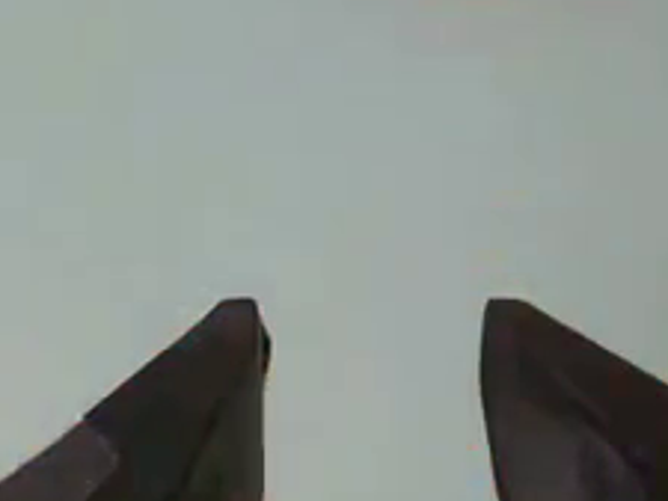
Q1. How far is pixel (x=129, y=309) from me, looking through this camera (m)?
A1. 0.267

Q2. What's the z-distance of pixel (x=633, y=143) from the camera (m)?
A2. 0.214

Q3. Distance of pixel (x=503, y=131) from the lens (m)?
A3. 0.217

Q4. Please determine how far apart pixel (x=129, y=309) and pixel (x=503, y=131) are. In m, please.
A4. 0.116

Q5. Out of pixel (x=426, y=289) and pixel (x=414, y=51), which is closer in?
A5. pixel (x=414, y=51)

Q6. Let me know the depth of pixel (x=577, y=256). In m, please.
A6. 0.235

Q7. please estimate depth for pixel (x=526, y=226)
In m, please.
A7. 0.231

